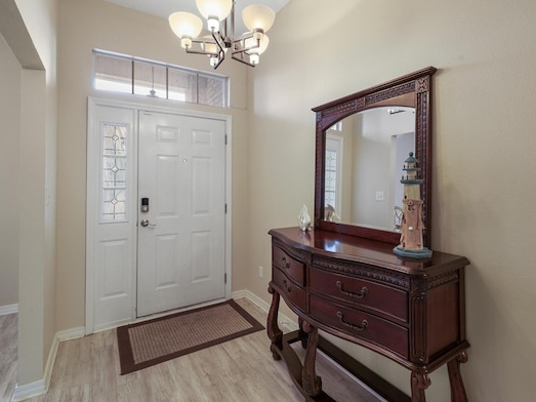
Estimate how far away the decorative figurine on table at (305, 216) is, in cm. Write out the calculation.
Edges: (305, 204), (305, 232)
Physical size ≈ 20.8 cm
Size in pixels = 232 - 204 = 28 px
Focal length ≈ 280 px
Distance = focal length · physical size / size in pixels = 280 · 20.8 / 28 = 208.0 cm
